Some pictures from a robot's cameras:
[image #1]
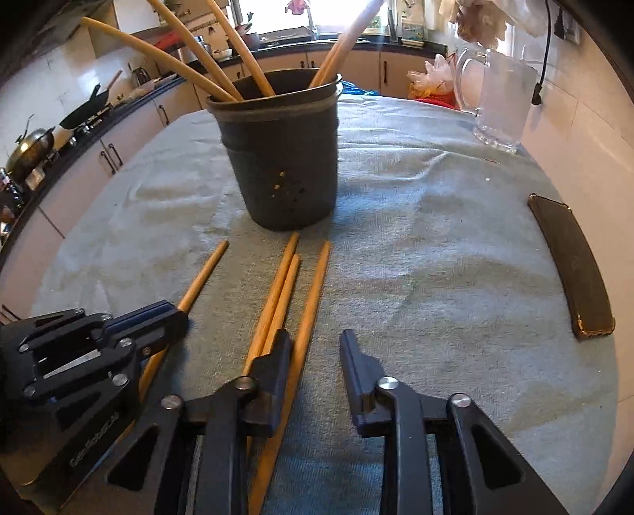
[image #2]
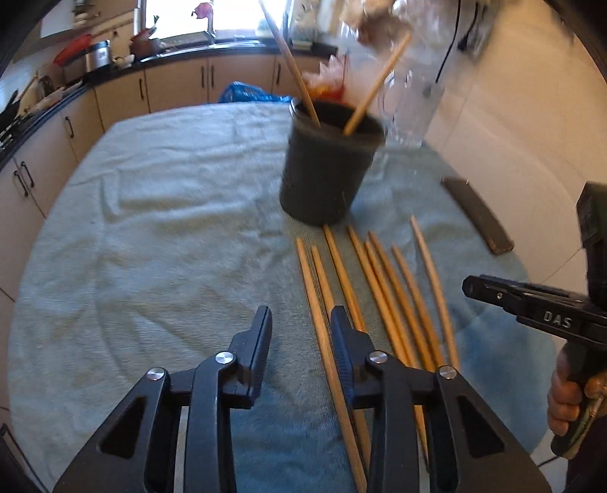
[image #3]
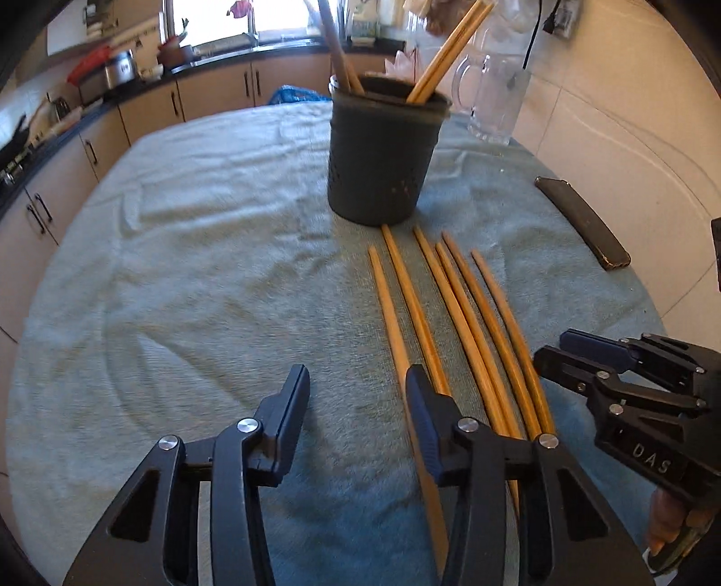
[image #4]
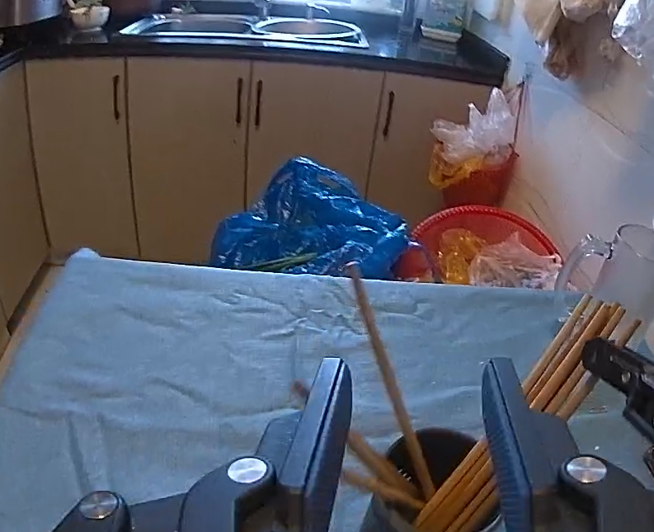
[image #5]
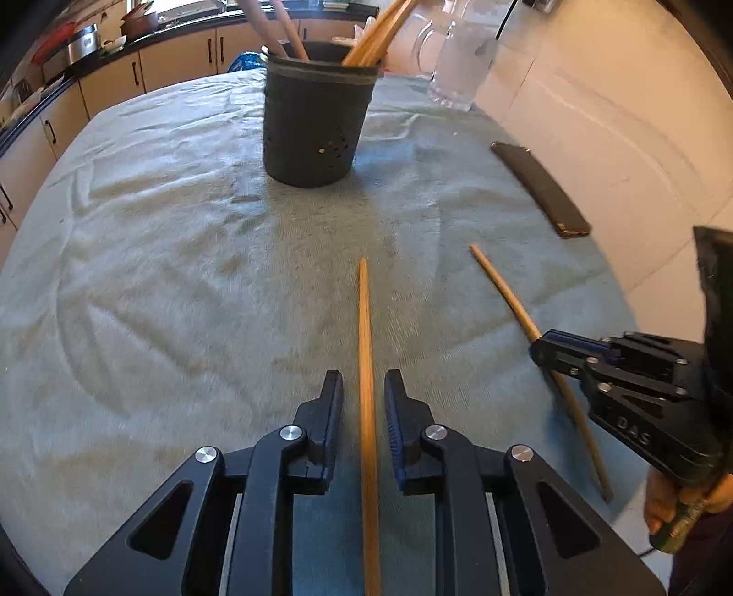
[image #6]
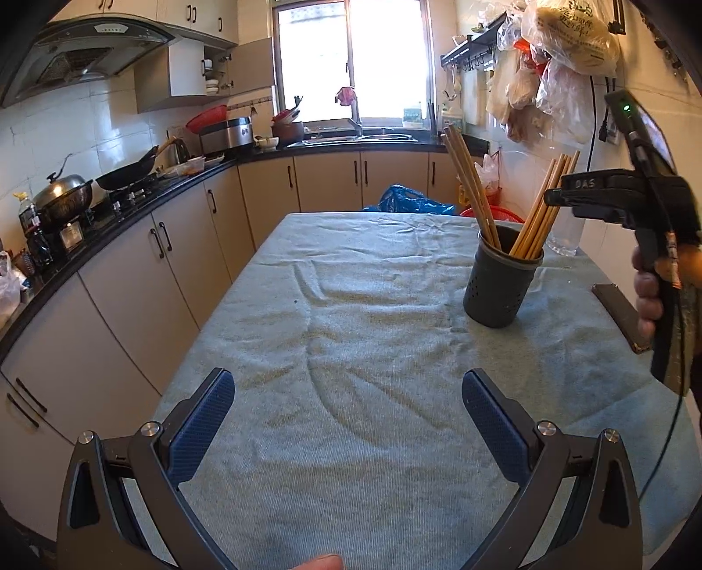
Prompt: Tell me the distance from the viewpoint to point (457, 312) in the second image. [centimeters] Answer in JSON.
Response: {"value_cm": 19.3}

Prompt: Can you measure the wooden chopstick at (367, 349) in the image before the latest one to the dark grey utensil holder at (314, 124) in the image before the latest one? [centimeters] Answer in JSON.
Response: {"value_cm": 14.4}

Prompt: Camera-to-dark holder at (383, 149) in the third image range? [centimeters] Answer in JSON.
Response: {"value_cm": 15.4}

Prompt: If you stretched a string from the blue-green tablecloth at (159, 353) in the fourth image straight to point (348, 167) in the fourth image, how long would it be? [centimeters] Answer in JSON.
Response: {"value_cm": 111.0}

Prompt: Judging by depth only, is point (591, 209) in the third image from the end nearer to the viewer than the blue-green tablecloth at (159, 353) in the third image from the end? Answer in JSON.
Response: {"value": false}

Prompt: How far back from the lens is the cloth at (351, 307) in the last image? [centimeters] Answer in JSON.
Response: {"value_cm": 34.3}

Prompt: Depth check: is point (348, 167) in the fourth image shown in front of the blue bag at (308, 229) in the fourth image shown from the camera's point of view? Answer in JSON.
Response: {"value": false}

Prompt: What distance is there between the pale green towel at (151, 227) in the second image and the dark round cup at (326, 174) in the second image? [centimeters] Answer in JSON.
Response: {"value_cm": 17.1}

